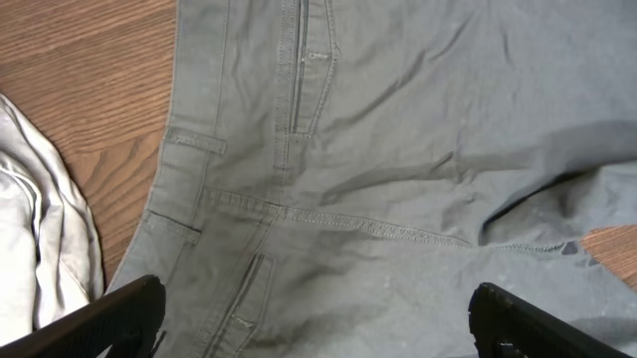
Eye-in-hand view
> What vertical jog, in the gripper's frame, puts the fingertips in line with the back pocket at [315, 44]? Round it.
up by 5 centimeters
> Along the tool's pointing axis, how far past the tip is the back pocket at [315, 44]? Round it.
23 centimeters
